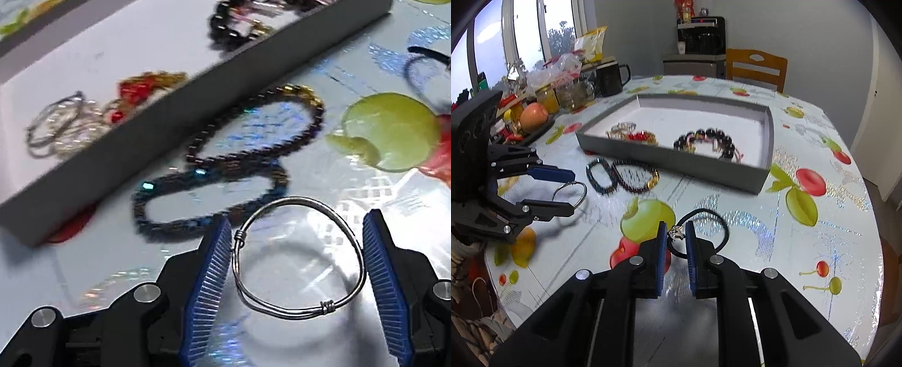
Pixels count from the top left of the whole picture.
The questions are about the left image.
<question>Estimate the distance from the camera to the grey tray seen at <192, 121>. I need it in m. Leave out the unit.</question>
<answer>0.188</answer>
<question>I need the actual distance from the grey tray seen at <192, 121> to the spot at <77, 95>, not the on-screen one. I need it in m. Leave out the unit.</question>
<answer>0.097</answer>
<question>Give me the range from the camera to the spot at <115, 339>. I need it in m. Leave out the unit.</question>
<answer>0.072</answer>
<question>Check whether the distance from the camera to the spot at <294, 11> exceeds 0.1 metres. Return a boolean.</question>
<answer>true</answer>
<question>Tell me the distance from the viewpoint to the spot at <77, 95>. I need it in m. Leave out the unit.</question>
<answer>0.229</answer>
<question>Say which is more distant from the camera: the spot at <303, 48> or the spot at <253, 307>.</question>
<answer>spot at <303, 48></answer>
